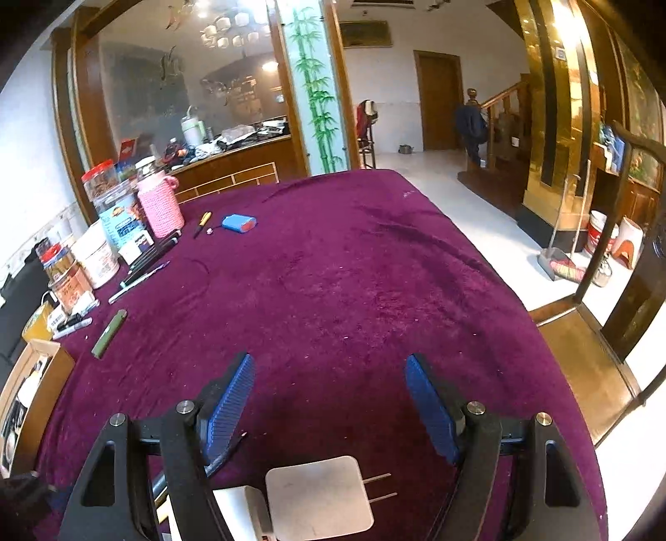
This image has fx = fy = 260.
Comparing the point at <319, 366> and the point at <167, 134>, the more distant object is the point at <167, 134>.
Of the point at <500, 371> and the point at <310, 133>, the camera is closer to the point at <500, 371>.
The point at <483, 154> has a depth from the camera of 242 centimetres.
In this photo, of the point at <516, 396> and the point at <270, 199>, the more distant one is the point at <270, 199>.
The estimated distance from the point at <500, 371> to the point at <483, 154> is 336 centimetres.
